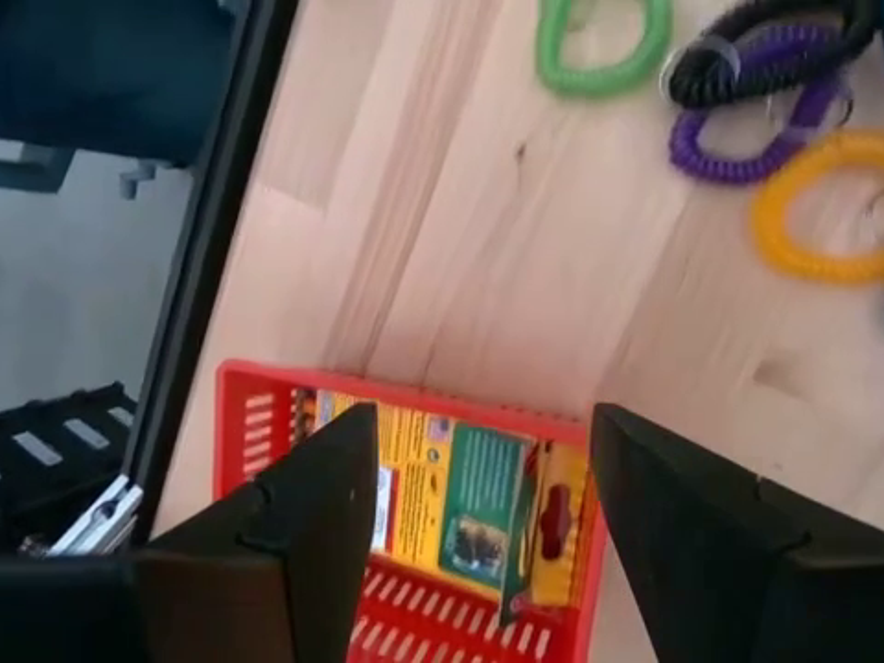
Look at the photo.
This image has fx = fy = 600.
How far must I push the gripper forward so the fingertips line up with the red basket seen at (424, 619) (meters)? Digits only.
0.093
Relative to my fingertips, how far to the side is the red basket (meters)?
0.015 left
For the gripper to line up with the red basket, what vertical move in the tool frame is needed (meters)?
0.143 down
